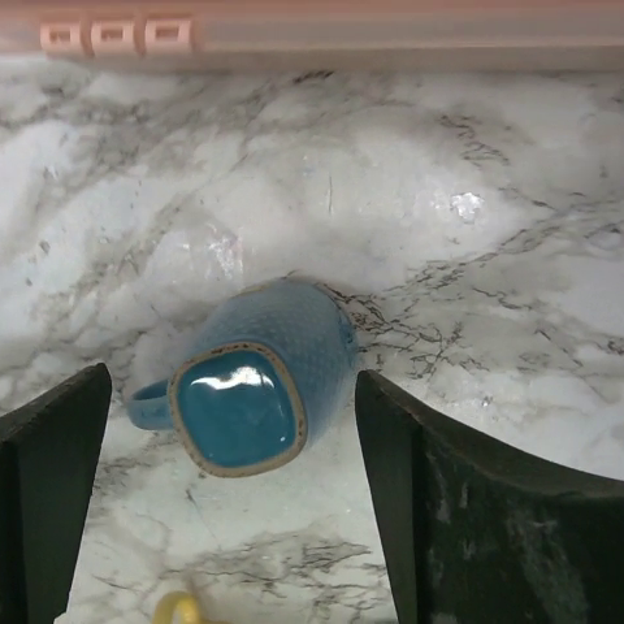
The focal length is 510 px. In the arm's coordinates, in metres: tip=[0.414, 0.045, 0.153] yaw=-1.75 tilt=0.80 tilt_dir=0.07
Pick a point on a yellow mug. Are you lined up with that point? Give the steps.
Yellow mug: at (181, 605)
Going straight down, the gripper lands at: (255, 362)
Offset right in the image ~ -0.071 m
Offset up in the image ~ -0.167 m
Image right, in the arm's axes = (cos(yaw), sin(yaw)) = (cos(-1.75), sin(-1.75)) = (-0.178, -0.984)
Image up, in the arm's axes = (-sin(yaw), cos(yaw)) = (0.984, -0.178)
Move = offset right * image right + offset up * image up = -0.071 * (-0.178, -0.984) + (-0.167) * (0.984, -0.178) = (-0.152, 0.100) m
New position = tip + move = (0.414, 0.045) + (-0.152, 0.100) = (0.262, 0.145) m
Length of the move = sqrt((-0.152)**2 + 0.100**2) = 0.182 m
Lined up (within 0.02 m)? 0.182 >= 0.02, so no
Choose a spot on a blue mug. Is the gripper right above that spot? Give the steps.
Blue mug: at (261, 384)
Going straight down, the gripper lands at: (255, 362)
Offset right in the image ~ 0.002 m
Offset up in the image ~ -0.008 m
Image right, in the arm's axes = (cos(yaw), sin(yaw)) = (cos(-1.75), sin(-1.75)) = (-0.178, -0.984)
Image up, in the arm's axes = (-sin(yaw), cos(yaw)) = (0.984, -0.178)
Move = offset right * image right + offset up * image up = 0.002 * (-0.178, -0.984) + (-0.008) * (0.984, -0.178) = (-0.008, -0.001) m
New position = tip + move = (0.414, 0.045) + (-0.008, -0.001) = (0.406, 0.044) m
Length of the move = sqrt((-0.008)**2 + (-0.001)**2) = 0.008 m
Lined up (within 0.02 m)? 0.008 < 0.02, so yes
